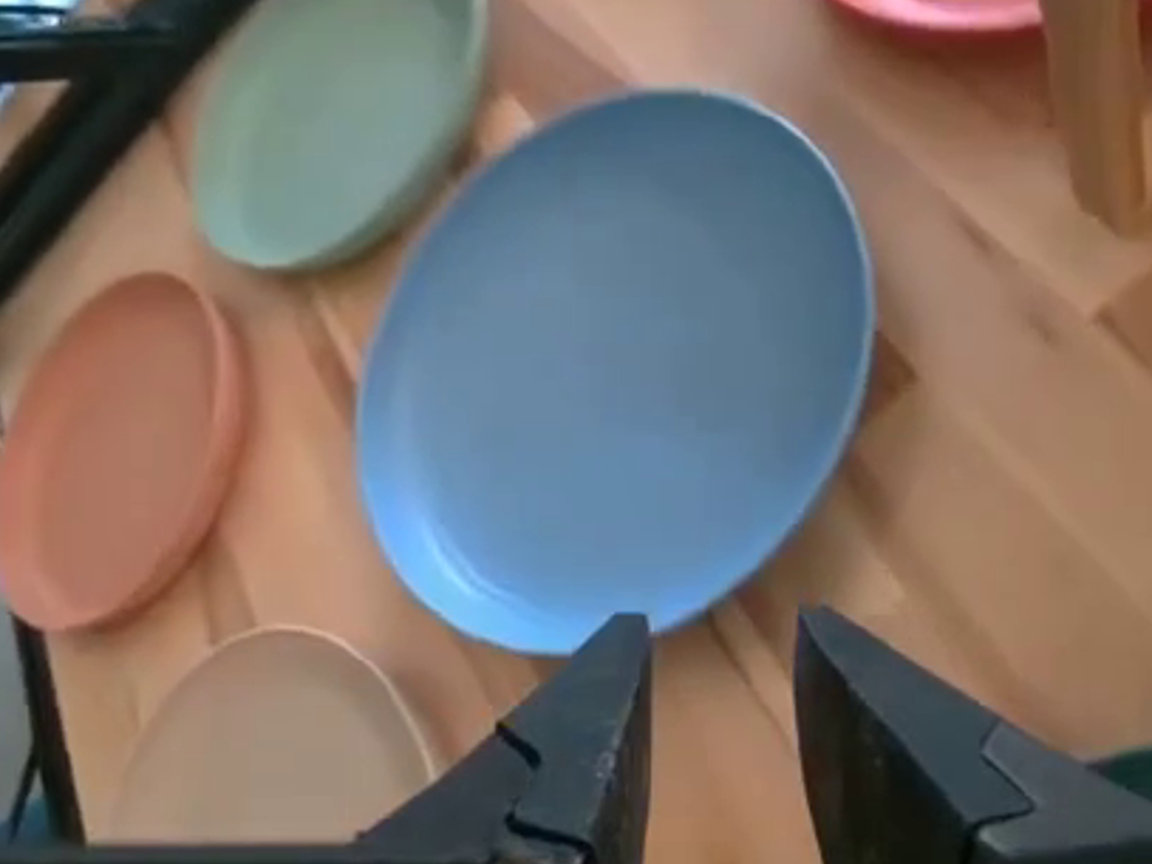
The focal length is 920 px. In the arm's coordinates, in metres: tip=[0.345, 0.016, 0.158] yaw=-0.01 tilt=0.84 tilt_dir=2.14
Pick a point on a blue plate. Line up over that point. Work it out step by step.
Blue plate: at (624, 355)
Where the gripper would land: (999, 732)
Offset right in the picture ≈ -0.110 m
Offset up in the picture ≈ 0.134 m
Picture right, in the arm's axes = (cos(yaw), sin(yaw)) = (cos(-0.01), sin(-0.01)) = (1.000, -0.010)
Picture up, in the arm's axes = (-sin(yaw), cos(yaw)) = (0.010, 1.000)
Move = offset right · picture right + offset up · picture up = -0.110 · (1.000, -0.010) + 0.134 · (0.010, 1.000) = (-0.109, 0.135) m
Goal = tip + move = (0.345, 0.016) + (-0.109, 0.135) = (0.236, 0.151) m
Distance to move = √((-0.109)² + 0.135²) = 0.174 m
Lined up to begin with (within 0.02 m)? 0.174 ≥ 0.02, so no
